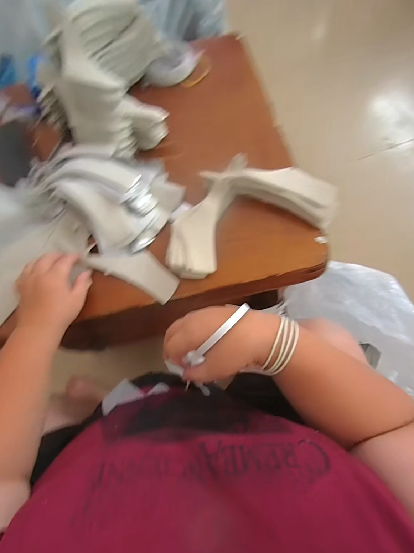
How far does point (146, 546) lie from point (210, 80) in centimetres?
71.6

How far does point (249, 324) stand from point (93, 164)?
375mm

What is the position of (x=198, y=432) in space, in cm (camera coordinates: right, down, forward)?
(-0.8, 15.1, 24.5)

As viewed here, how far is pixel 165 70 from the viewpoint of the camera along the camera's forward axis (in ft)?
1.770

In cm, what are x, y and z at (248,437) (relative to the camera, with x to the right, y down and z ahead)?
(3.7, 14.5, 22.8)

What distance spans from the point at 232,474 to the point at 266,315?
0.148 m

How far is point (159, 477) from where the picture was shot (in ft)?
0.654

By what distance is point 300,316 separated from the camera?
617 millimetres

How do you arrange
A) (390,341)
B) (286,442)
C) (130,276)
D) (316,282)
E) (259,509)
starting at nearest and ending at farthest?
(259,509) → (286,442) → (130,276) → (390,341) → (316,282)

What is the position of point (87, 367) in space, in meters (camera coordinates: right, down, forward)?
(-0.388, 0.294, 0.825)

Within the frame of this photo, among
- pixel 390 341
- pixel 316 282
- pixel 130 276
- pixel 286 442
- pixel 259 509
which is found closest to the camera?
pixel 259 509

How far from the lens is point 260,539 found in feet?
0.536

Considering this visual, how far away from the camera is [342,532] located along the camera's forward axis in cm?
16.2

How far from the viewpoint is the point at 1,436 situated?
27.5cm

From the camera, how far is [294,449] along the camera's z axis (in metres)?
0.212

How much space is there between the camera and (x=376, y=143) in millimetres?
1366

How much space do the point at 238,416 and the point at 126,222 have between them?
33.1 cm

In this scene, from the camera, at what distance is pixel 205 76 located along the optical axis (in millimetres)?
559

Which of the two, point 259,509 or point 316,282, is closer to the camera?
point 259,509

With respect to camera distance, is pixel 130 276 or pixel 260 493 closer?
pixel 260 493

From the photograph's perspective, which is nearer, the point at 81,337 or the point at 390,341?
the point at 390,341

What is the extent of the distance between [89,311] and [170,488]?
0.277 m

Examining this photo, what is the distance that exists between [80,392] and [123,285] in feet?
1.648
